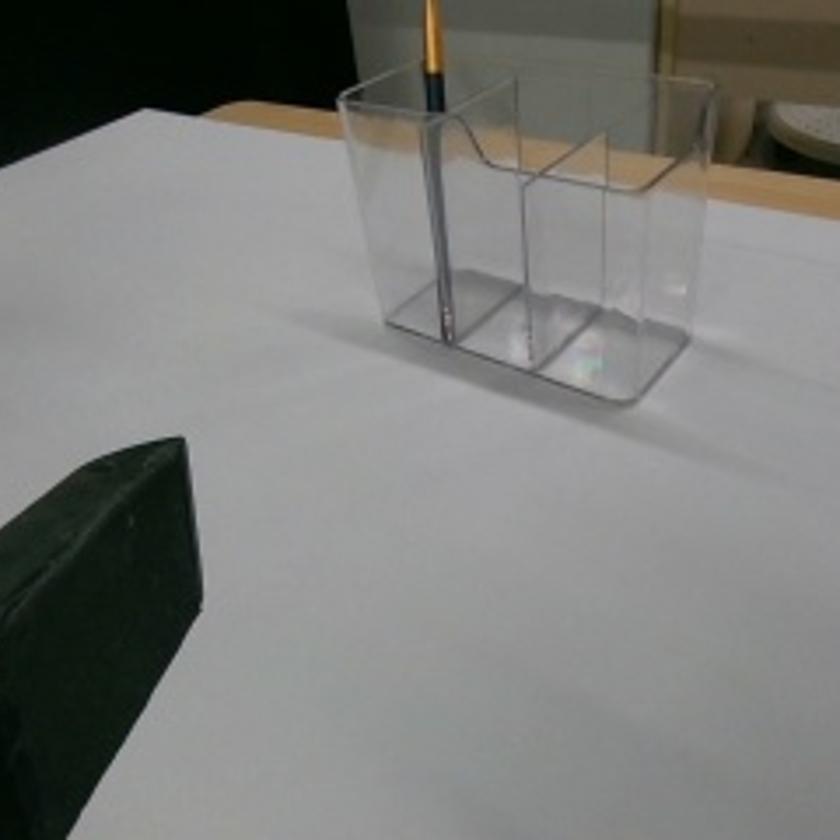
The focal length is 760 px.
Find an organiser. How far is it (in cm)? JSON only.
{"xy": [526, 187], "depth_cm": 24.9}
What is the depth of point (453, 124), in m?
0.257
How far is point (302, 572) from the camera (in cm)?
23.9
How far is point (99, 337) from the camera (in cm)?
36.3
